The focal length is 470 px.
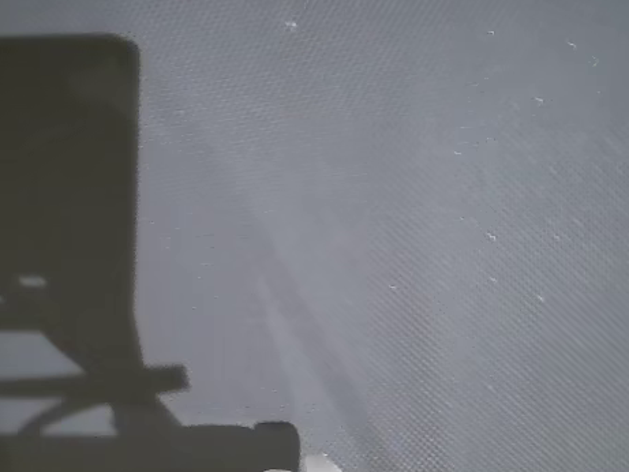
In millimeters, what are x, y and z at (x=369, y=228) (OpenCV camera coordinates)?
(10, -1, 95)

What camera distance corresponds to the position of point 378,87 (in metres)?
0.10

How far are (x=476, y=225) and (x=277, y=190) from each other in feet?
0.13

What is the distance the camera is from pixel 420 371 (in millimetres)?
96

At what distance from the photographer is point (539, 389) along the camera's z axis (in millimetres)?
98

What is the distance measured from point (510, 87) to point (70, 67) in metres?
0.08

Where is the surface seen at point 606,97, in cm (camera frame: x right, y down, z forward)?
(5.2, -2.4, 9.9)

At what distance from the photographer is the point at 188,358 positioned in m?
0.09

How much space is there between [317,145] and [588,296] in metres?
0.06

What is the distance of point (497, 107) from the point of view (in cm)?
9.8

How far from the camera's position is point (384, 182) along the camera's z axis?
0.10 m

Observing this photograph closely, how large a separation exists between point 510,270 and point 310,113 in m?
0.05

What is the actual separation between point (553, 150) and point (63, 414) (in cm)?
10.9

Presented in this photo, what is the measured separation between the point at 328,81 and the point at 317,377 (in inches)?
2.24

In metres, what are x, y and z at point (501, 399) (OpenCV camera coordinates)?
(0.037, 0.033, 0.097)

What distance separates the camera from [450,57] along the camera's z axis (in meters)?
0.10

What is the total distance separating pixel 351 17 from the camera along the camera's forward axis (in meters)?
0.10

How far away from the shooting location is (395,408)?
0.10 metres
